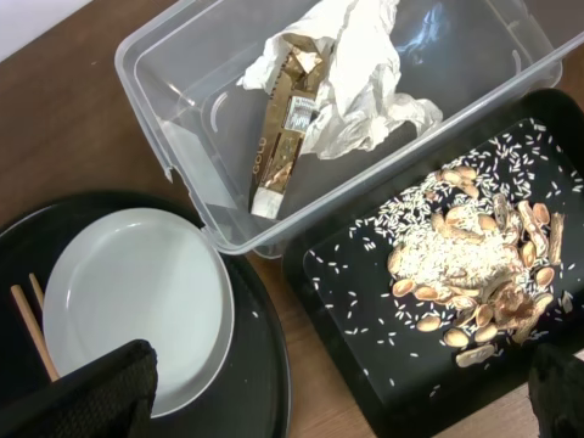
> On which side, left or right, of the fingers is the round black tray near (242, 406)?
Left, judging by the image.
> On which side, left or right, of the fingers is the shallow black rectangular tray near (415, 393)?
Right, judging by the image.
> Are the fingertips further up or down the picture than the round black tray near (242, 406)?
The fingertips are further up in the picture.
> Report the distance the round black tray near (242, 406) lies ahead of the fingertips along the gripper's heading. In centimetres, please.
Roughly 17.8cm.
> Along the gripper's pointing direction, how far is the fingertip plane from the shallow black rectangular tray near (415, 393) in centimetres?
Still 17.3cm.
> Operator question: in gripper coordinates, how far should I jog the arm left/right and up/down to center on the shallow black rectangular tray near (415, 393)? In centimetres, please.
The gripper should go 6.3cm right and 20.6cm down.
